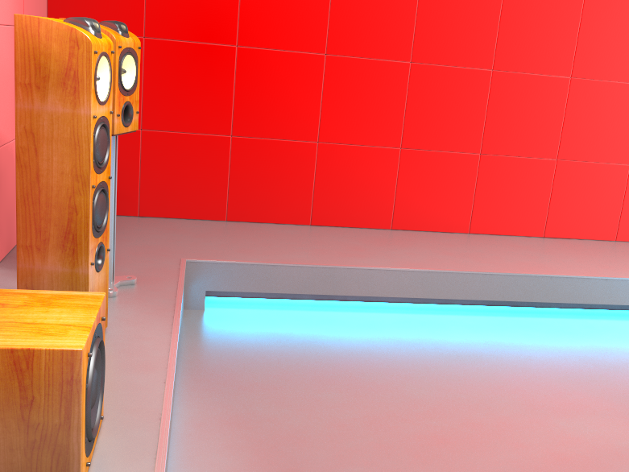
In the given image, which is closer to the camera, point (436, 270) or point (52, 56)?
point (52, 56)

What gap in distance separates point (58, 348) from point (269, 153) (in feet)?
8.90

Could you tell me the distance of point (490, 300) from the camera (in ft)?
12.8

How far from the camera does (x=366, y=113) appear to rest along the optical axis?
13.6 ft

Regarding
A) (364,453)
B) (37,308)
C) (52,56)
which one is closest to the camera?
(37,308)

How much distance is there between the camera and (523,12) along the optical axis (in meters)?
4.12

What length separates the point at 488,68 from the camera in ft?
13.7

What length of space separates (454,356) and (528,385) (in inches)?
14.1

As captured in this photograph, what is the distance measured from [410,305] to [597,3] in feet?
6.96

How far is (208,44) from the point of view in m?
3.92

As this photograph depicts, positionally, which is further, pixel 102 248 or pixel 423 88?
pixel 423 88

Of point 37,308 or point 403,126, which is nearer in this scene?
point 37,308

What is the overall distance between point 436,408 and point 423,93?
2087mm

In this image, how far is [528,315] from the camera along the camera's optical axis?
12.5 feet

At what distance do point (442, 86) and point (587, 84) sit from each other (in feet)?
2.99

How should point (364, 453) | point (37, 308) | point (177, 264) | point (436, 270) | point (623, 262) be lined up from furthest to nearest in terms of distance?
point (623, 262) → point (436, 270) → point (177, 264) → point (364, 453) → point (37, 308)

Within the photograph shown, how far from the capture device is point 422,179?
4296 millimetres

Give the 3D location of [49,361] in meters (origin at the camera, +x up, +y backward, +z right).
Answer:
(-0.26, -1.52, -0.56)

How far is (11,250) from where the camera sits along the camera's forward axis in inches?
130

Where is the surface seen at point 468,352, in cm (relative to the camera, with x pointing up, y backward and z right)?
(-53, -325, 70)

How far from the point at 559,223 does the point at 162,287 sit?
2.67m

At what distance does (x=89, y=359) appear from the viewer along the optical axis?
1636 mm

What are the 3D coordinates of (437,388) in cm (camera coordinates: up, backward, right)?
(-61, -287, 50)
